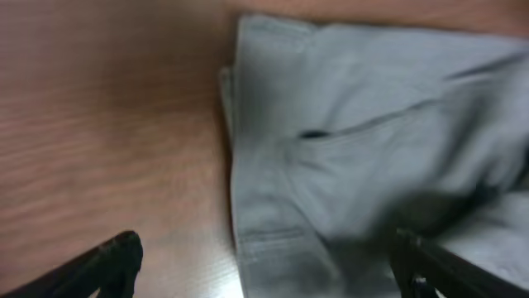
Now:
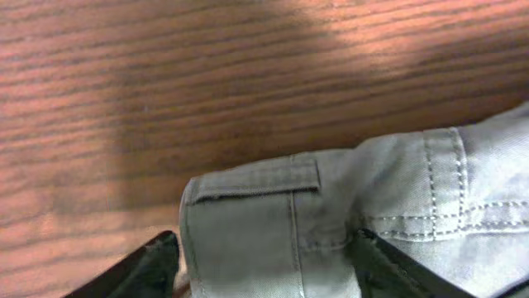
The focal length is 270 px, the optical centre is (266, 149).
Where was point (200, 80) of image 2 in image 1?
[150, 106]
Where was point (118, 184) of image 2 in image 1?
[101, 171]
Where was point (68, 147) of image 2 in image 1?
[67, 151]
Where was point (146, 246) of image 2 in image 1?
on the gripper
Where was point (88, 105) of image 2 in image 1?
[80, 124]
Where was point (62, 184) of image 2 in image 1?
[64, 173]
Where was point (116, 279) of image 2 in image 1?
on the gripper
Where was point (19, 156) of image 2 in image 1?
[35, 158]
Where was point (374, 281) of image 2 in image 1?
on the gripper
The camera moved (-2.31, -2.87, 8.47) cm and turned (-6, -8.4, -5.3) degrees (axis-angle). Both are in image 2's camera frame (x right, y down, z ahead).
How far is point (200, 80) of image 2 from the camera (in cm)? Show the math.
In image 1: (150, 106)
Lens distortion: small
Corrected for the turn = (150, 106) rotated by (6, 8.4, 5.3) degrees = (198, 71)
Disparity in y = 71 − 80 = -9 px, too small to triangulate
Estimated depth ≈ 11.3 cm
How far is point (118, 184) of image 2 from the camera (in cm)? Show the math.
In image 1: (101, 171)
Lens distortion: small
Corrected for the turn = (101, 171) rotated by (6, 8.4, 5.3) degrees = (151, 130)
Disparity in y = 130 − 184 = -54 px
Pixels from centre = 130 − 149 = -19 px
Depth = (focal length × move down − pixels from centre × move ahead) ÷ disparity = (270 × (-2.87) − (-19) × 8.47) ÷ (-54) = (-774.9 − (-160.93)) ÷ (-54) = -613.97 ÷ (-54) = 11.4 cm
